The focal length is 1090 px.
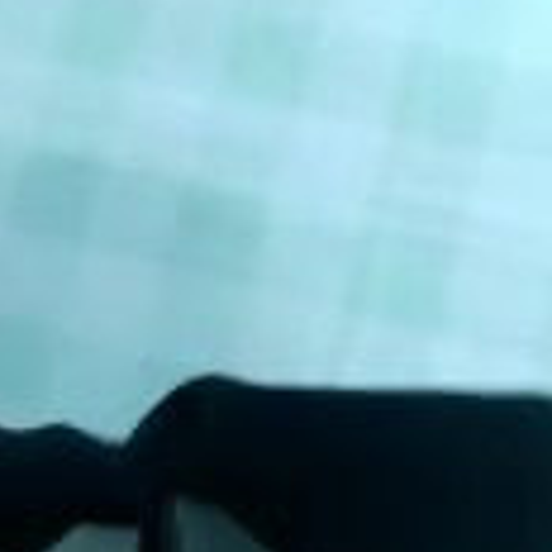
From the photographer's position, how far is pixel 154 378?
456mm

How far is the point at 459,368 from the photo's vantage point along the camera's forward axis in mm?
439

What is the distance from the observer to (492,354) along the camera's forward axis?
1.439ft

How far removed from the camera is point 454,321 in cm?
44.3

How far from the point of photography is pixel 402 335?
0.45m

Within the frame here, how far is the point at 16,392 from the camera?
0.46 m

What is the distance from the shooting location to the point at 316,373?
448 millimetres

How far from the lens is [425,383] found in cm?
44.0
